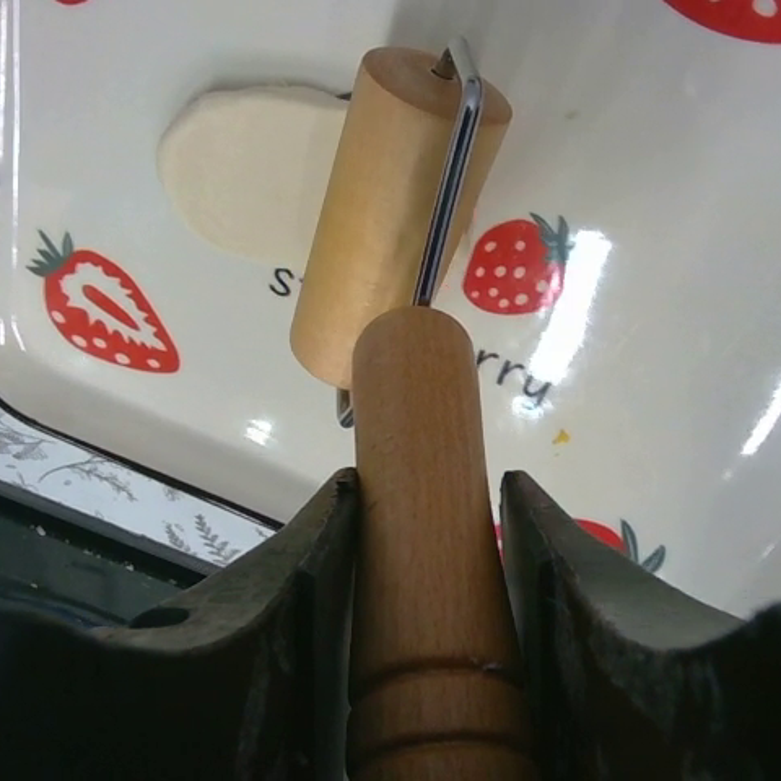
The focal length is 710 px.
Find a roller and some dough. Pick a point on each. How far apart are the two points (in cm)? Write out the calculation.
Roller: pixel (436, 676), depth ≈ 10.3 cm
Dough: pixel (249, 142), depth ≈ 22.1 cm
Offset in the image plane ≈ 13.5 cm
Depth offset = 22.1 - 10.3 = 11.8 cm
Straight-line distance = √(offset in the image plane² + depth offset²) = √(13.5² + 11.8²) = 17.9 cm
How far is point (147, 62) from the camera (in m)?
0.221
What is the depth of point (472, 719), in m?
0.098
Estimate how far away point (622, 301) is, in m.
0.225
